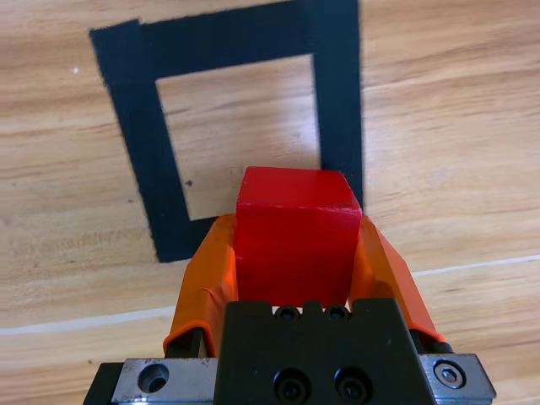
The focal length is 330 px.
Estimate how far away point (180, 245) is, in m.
0.160
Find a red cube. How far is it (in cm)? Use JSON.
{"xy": [299, 215], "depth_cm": 10.4}
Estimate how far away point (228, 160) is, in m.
0.145
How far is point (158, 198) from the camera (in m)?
0.151
